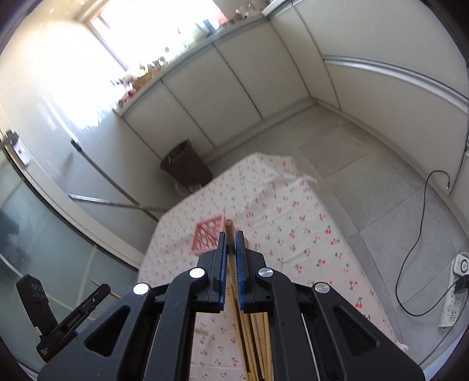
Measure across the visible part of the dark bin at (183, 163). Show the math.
Real size ≈ 21.7 cm
Opposite edges: (173, 177), (200, 158)
Apparent size = √((200 - 173)² + (177 - 158)²) = 33 px
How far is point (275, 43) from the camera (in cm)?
82.8
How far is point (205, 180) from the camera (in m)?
1.18
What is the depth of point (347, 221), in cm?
53.0
